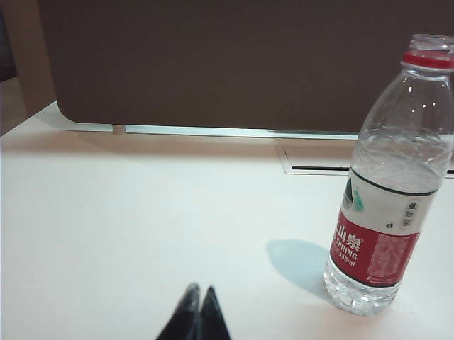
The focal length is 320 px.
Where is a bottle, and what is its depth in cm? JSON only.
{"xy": [389, 184], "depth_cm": 22.7}
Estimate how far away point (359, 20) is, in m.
0.540
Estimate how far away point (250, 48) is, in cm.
55.9
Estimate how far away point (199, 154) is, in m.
0.569
